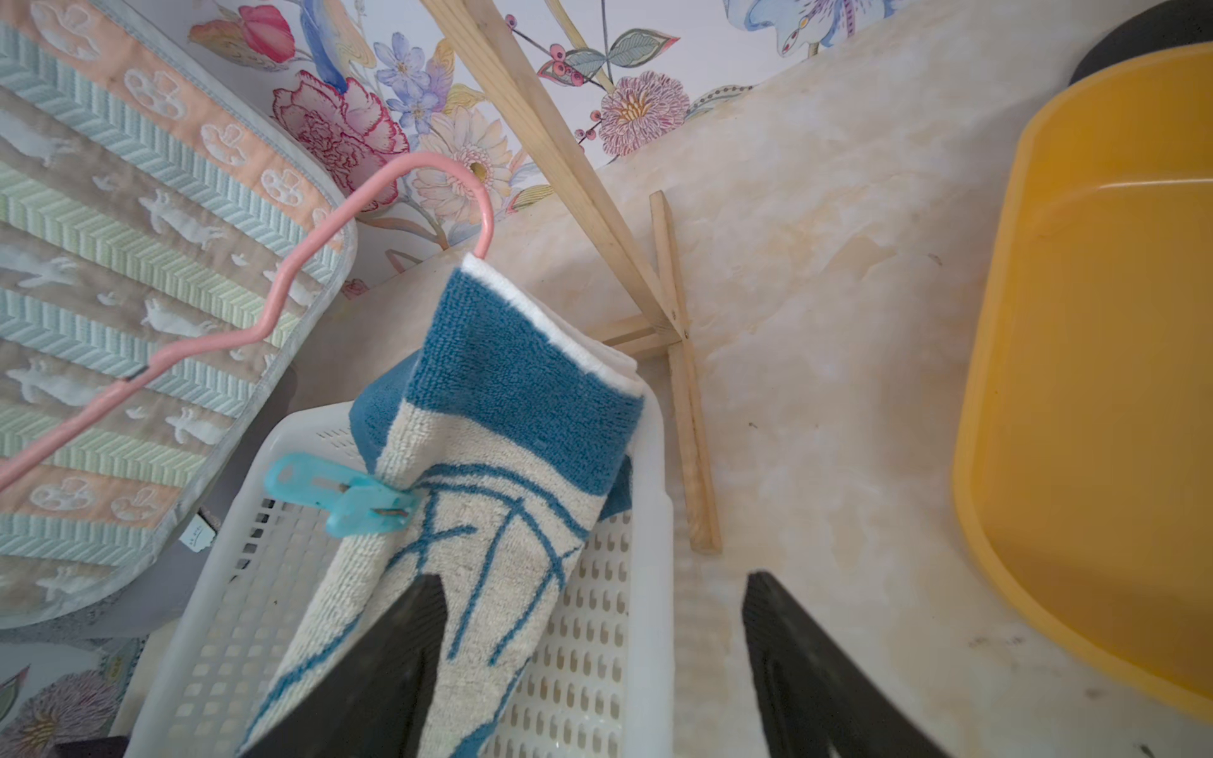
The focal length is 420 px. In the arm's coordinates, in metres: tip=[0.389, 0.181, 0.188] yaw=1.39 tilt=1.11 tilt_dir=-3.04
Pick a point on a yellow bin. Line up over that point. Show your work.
Yellow bin: pixel (1084, 446)
Spot straight below the gripper: (755, 634)
Gap right in the picture ≈ 0.156 m
Gap up in the picture ≈ 0.065 m
Picture right, in the arm's axes = (cos(yaw), sin(yaw)) = (cos(1.39), sin(1.39)) = (0.180, 0.984)
Picture up, in the arm's axes = (-sin(yaw), cos(yaw)) = (-0.984, 0.180)
Move = gap right · picture right + gap up · picture up = 0.156 · (0.180, 0.984) + 0.065 · (-0.984, 0.180) = (-0.036, 0.165) m
Target = tip + move = (0.389, 0.181) + (-0.036, 0.165) = (0.353, 0.346) m
Length of the move = √((-0.036)² + 0.165²) = 0.169 m
Lined up before moving (within 0.02 m)? 0.169 ≥ 0.02, so no
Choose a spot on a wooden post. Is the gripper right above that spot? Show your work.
Wooden post: pixel (474, 27)
Spot straight below the gripper: (755, 634)
Gap right in the picture ≈ -0.014 m
Gap up in the picture ≈ 0.154 m
Picture right, in the arm's axes = (cos(yaw), sin(yaw)) = (cos(1.39), sin(1.39)) = (0.180, 0.984)
Picture up, in the arm's axes = (-sin(yaw), cos(yaw)) = (-0.984, 0.180)
Move = gap right · picture right + gap up · picture up = -0.014 · (0.180, 0.984) + 0.154 · (-0.984, 0.180) = (-0.154, 0.014) m
Target = tip + move = (0.389, 0.181) + (-0.154, 0.014) = (0.235, 0.195) m
Length of the move = √((-0.154)² + 0.014²) = 0.155 m
Lined up (within 0.02 m)? 0.155 ≥ 0.02, so no
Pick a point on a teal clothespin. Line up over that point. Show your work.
Teal clothespin: pixel (368, 509)
Spot straight below the gripper: (755, 634)
Gap right in the picture ≈ -0.091 m
Gap up in the picture ≈ 0.030 m
Picture right, in the arm's axes = (cos(yaw), sin(yaw)) = (cos(1.39), sin(1.39)) = (0.180, 0.984)
Picture up, in the arm's axes = (-sin(yaw), cos(yaw)) = (-0.984, 0.180)
Move = gap right · picture right + gap up · picture up = -0.091 · (0.180, 0.984) + 0.030 · (-0.984, 0.180) = (-0.046, -0.084) m
Target = tip + move = (0.389, 0.181) + (-0.046, -0.084) = (0.343, 0.097) m
Length of the move = √((-0.046)² + (-0.084)²) = 0.096 m
Lined up before moving (within 0.02 m)? 0.096 ≥ 0.02, so no
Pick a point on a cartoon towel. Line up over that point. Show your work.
Cartoon towel: pixel (499, 424)
Spot straight below the gripper: (755, 634)
Gap right in the picture ≈ -0.060 m
Gap up in the picture ≈ 0.065 m
Picture right, in the arm's axes = (cos(yaw), sin(yaw)) = (cos(1.39), sin(1.39)) = (0.180, 0.984)
Picture up, in the arm's axes = (-sin(yaw), cos(yaw)) = (-0.984, 0.180)
Move = gap right · picture right + gap up · picture up = -0.060 · (0.180, 0.984) + 0.065 · (-0.984, 0.180) = (-0.075, -0.047) m
Target = tip + move = (0.389, 0.181) + (-0.075, -0.047) = (0.314, 0.134) m
Length of the move = √((-0.075)² + (-0.047)²) = 0.089 m
Lined up before moving (within 0.02 m)? 0.089 ≥ 0.02, so no
